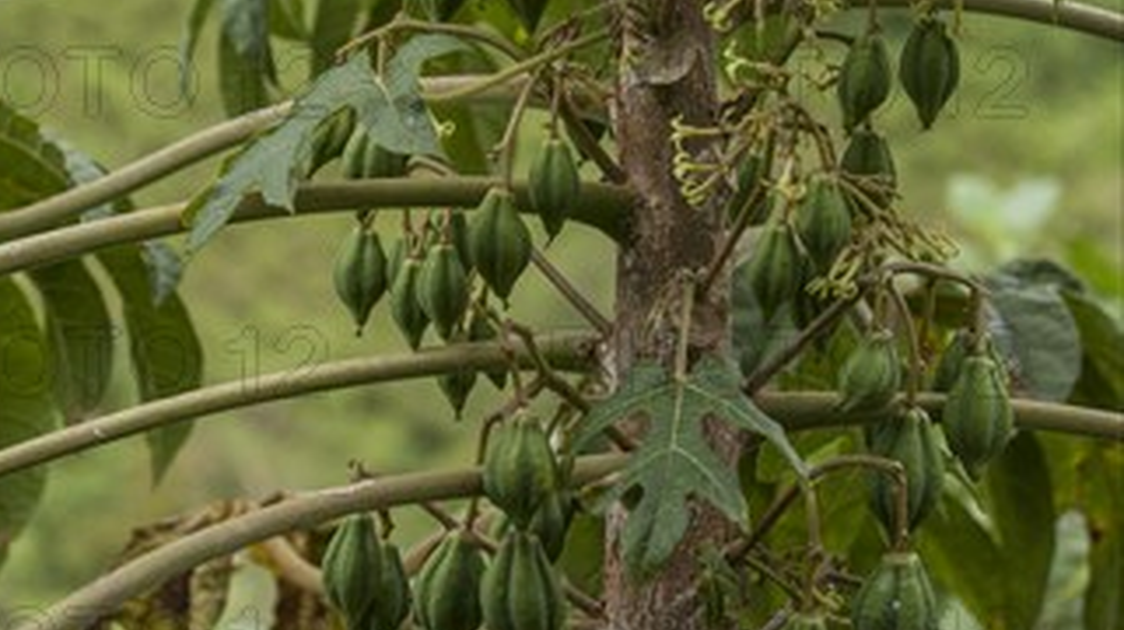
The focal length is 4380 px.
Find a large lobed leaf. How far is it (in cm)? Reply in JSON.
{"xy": [677, 453], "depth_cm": 215.9}
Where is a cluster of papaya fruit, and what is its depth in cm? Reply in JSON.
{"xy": [460, 579], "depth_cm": 221.8}
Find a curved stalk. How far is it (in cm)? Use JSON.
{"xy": [180, 568], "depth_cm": 227.0}
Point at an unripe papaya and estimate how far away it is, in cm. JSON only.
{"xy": [523, 600], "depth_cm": 217.3}
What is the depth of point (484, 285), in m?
2.251
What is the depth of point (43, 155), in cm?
271.6
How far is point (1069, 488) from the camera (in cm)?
285.9
